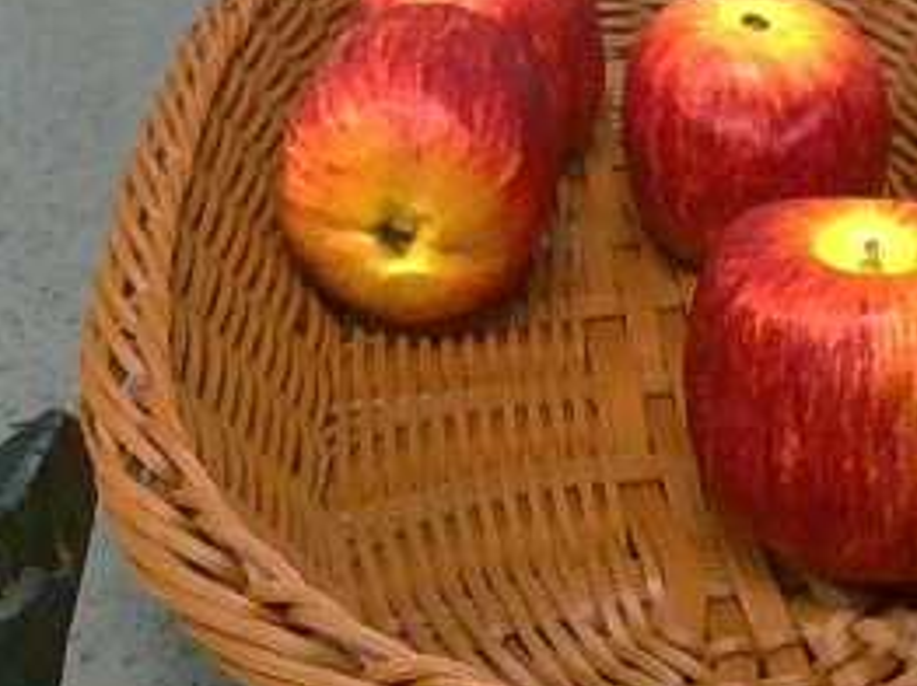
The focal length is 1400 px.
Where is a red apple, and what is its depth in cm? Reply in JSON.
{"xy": [866, 400], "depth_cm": 23.7}
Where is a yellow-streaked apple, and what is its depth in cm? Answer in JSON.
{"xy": [425, 127], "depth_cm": 30.7}
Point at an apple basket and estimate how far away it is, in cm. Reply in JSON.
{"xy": [446, 540], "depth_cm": 27.9}
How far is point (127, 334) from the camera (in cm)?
24.9
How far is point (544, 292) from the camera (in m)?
0.36
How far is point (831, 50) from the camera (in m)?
0.34
